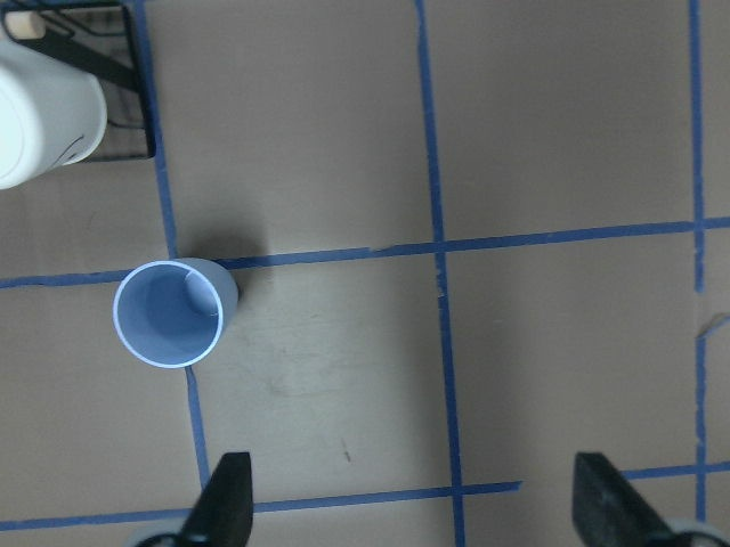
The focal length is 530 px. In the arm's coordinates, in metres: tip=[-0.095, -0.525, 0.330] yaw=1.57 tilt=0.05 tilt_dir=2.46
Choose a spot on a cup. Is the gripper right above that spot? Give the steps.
Cup: at (176, 304)
Going straight down, the gripper lands at: (373, 311)
Error right in the picture ≈ -0.176 m
Error up in the picture ≈ 0.013 m
Picture right, in the arm's axes = (cos(yaw), sin(yaw)) = (cos(1.57), sin(1.57)) = (0.001, 1.000)
Picture up, in the arm's axes = (-sin(yaw), cos(yaw)) = (-1.000, 0.001)
Move = error right * picture right + error up * picture up = -0.176 * (0.001, 1.000) + 0.013 * (-1.000, 0.001) = (-0.013, -0.176) m
Goal = tip + move = (-0.095, -0.525) + (-0.013, -0.176) = (-0.108, -0.701) m
Length of the move = sqrt((-0.013)^2 + (-0.176)^2) = 0.176 m
Lined up (within 0.02 m)? 0.176 >= 0.02, so no
